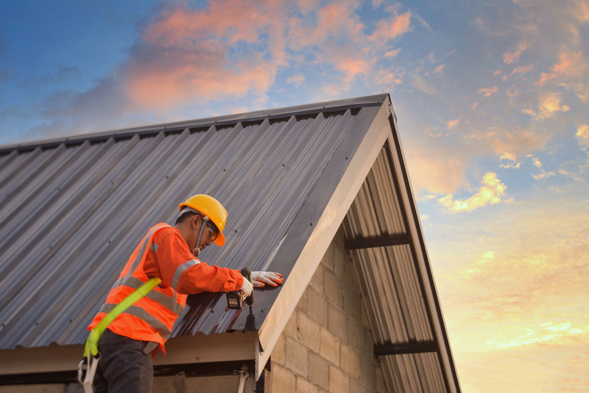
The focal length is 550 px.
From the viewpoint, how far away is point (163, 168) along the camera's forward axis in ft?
21.5

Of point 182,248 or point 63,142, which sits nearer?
point 182,248

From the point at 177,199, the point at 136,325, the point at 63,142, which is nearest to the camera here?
the point at 136,325

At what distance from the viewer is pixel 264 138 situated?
6570 millimetres

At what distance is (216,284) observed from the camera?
347 centimetres

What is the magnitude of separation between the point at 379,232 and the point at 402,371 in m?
2.84

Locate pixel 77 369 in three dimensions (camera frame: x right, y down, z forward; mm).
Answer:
(-1545, 1229, 3930)

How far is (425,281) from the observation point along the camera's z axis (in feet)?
23.9

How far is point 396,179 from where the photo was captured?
6391 mm

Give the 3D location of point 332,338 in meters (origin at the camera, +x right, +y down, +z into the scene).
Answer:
(0.48, 1.78, 6.95)

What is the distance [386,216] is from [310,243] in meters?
2.80

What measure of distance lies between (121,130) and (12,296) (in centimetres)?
383

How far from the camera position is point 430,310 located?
7.60m

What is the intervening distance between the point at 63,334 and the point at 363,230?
421 centimetres

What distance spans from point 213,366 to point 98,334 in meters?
0.95

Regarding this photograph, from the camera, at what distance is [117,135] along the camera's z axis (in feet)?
26.5

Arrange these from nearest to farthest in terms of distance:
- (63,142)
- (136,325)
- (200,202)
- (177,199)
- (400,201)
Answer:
(136,325)
(200,202)
(177,199)
(400,201)
(63,142)

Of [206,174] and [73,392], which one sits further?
[206,174]

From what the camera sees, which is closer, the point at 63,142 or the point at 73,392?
the point at 73,392

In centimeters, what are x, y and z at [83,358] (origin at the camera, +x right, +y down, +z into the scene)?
(-137, 105, 358)

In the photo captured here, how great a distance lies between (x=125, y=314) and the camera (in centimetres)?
346

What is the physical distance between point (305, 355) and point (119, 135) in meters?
4.25

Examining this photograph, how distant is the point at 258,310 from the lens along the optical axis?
11.9ft
